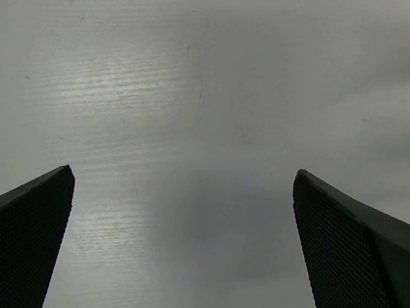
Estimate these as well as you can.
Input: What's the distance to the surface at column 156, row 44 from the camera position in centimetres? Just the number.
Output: 30.9
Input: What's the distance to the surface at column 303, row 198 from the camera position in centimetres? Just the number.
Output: 13.5
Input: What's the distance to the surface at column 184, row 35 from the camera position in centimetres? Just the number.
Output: 31.0
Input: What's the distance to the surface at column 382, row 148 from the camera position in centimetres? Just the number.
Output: 33.4
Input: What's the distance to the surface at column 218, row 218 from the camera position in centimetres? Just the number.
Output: 32.5
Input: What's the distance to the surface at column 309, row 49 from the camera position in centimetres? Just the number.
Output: 32.1
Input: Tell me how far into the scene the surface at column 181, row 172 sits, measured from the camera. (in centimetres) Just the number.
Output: 31.9
